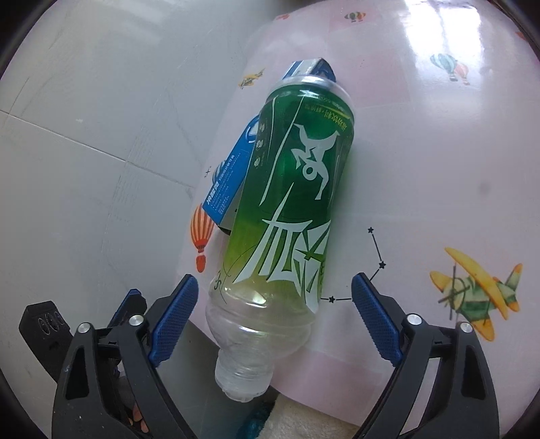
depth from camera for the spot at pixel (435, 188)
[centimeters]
10.6 centimeters.
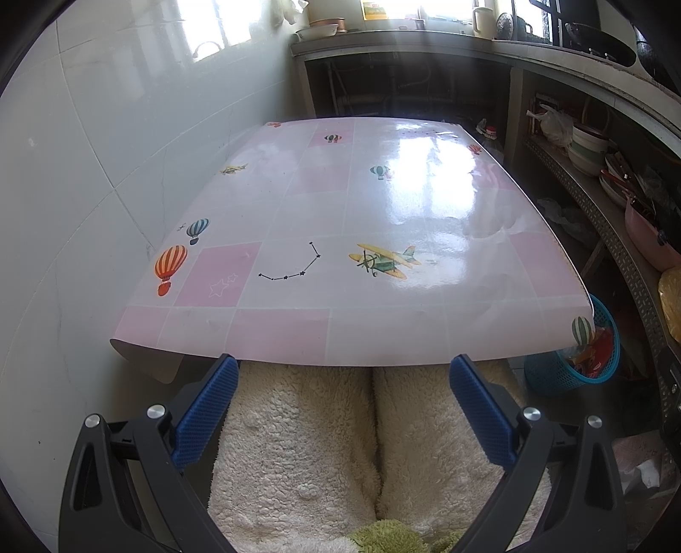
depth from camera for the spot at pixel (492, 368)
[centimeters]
17.8 centimeters.
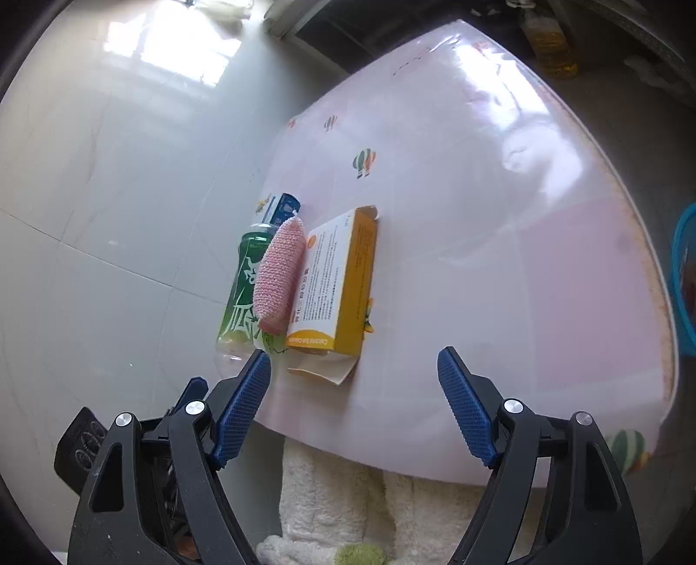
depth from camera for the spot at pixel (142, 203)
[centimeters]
43.2 centimeters.
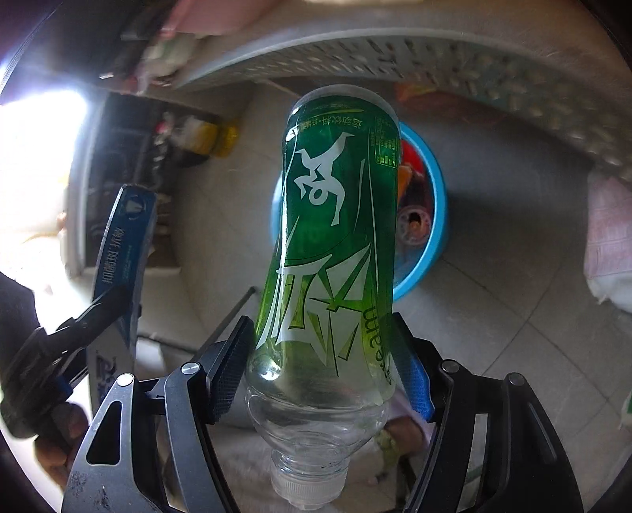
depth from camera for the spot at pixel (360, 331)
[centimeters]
9.4 centimeters.
